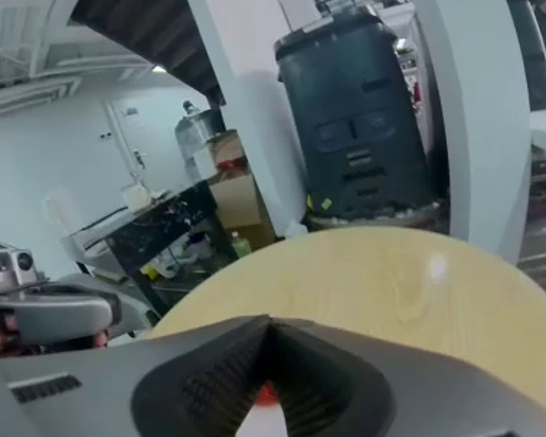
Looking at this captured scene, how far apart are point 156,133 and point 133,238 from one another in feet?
11.460

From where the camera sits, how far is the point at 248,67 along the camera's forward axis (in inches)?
36.28

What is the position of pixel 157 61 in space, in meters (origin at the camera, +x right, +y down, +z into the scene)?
(-1.306, -1.771, 1.942)

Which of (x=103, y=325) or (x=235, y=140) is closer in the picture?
(x=103, y=325)

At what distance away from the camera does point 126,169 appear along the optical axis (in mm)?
2869

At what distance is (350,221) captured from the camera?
40.76 inches

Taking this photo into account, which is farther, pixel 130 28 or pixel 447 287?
pixel 130 28

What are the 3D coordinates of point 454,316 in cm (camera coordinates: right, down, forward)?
(19.9, 11.0, 19.0)

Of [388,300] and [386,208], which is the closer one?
[388,300]

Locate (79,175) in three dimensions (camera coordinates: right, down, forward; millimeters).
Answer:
(-2547, -543, 2265)

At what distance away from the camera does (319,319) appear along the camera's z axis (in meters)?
0.260

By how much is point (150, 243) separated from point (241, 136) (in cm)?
60.3

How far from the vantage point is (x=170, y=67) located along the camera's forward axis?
205.6cm

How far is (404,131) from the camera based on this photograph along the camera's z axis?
79.7 cm

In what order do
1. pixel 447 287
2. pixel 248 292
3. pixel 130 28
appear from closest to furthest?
1. pixel 447 287
2. pixel 248 292
3. pixel 130 28

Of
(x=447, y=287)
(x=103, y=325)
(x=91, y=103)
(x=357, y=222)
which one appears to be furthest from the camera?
(x=91, y=103)

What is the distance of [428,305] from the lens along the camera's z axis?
217 mm

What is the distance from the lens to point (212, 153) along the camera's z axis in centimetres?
160.8

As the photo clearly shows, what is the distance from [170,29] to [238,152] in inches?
61.31

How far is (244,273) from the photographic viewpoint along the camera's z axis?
40.2 cm

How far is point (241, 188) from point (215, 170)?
0.666m

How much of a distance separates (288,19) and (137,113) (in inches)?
110.14

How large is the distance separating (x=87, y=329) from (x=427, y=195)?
116.1 centimetres
